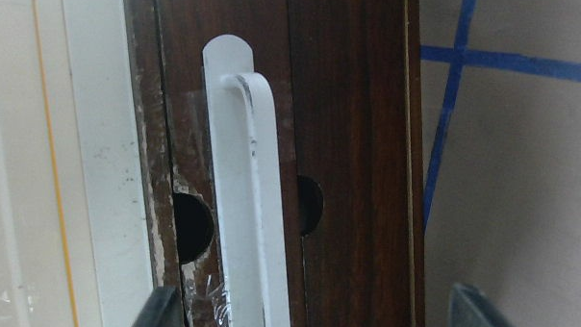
end-effector offset to the white handle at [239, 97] (mm): left 35; up 64; forward 93
